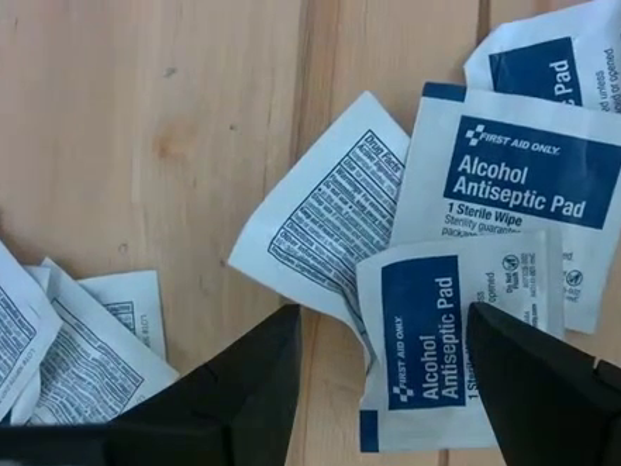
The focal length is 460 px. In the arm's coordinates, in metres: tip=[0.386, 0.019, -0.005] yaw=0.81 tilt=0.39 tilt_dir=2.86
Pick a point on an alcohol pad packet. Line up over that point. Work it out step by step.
Alcohol pad packet: pixel (525, 162)
Spot straight below the gripper: (396, 330)
Error right in the image ≈ 0.029 m
Error up in the image ≈ 0.039 m
Image right, in the arm's axes = (cos(yaw), sin(yaw)) = (cos(0.81), sin(0.81)) = (0.689, 0.724)
Image up, in the arm's axes = (-sin(yaw), cos(yaw)) = (-0.724, 0.689)
Move = error right * image right + error up * image up = 0.029 * (0.689, 0.724) + 0.039 * (-0.724, 0.689) = (-0.008, 0.048) m
Target = tip + move = (0.386, 0.019) + (-0.008, 0.048) = (0.378, 0.067) m
Distance to move = sqrt((-0.008)^2 + 0.048^2) = 0.049 m
Lined up to begin with (within 0.02 m)? 0.049 >= 0.02, so no
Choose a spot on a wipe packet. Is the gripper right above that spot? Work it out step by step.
Wipe packet: pixel (425, 279)
Spot straight below the gripper: (396, 330)
Error right in the image ≈ 0.007 m
Error up in the image ≈ 0.013 m
Image right, in the arm's axes = (cos(yaw), sin(yaw)) = (cos(0.81), sin(0.81)) = (0.689, 0.724)
Image up, in the arm's axes = (-sin(yaw), cos(yaw)) = (-0.724, 0.689)
Move = error right * image right + error up * image up = 0.007 * (0.689, 0.724) + 0.013 * (-0.724, 0.689) = (-0.005, 0.014) m
Target = tip + move = (0.386, 0.019) + (-0.005, 0.014) = (0.381, 0.033) m
Distance to move = sqrt((-0.005)^2 + 0.014^2) = 0.015 m
Lined up (within 0.02 m)? 0.015 < 0.02, so yes
